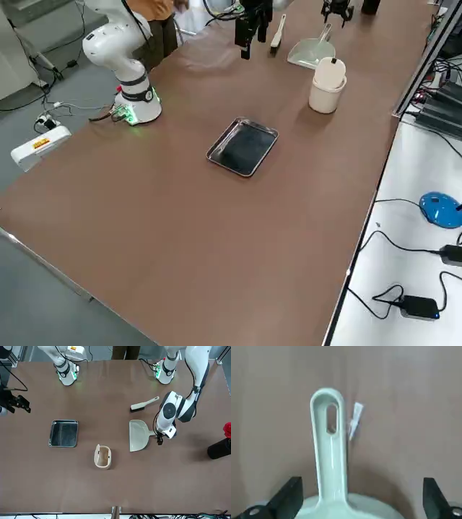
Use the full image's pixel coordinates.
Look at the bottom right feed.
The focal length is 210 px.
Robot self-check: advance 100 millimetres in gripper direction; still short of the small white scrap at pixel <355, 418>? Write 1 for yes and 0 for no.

1

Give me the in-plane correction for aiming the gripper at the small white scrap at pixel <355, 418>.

20 millimetres to the left and 28 millimetres up.

